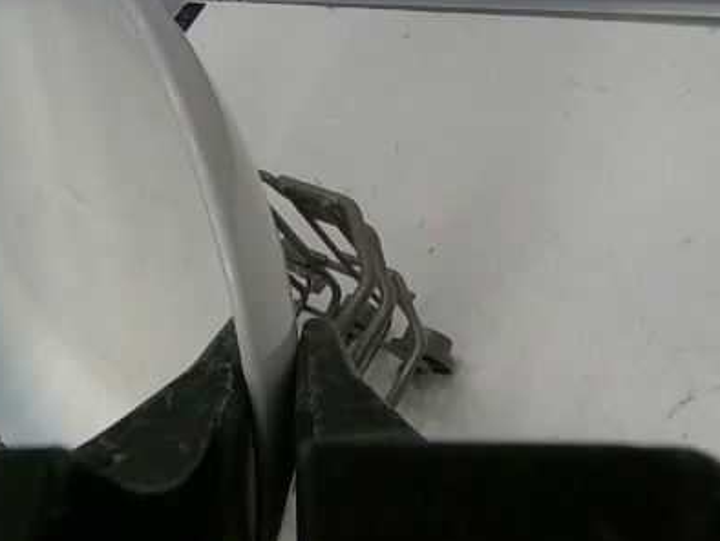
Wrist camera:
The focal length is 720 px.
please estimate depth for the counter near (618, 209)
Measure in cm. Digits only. 40.5
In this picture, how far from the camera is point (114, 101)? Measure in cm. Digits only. 18.6
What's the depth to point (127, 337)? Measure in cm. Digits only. 22.3
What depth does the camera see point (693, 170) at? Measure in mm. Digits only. 398
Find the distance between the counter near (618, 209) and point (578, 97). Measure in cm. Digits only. 8.8
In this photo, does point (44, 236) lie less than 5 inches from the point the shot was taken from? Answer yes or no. no
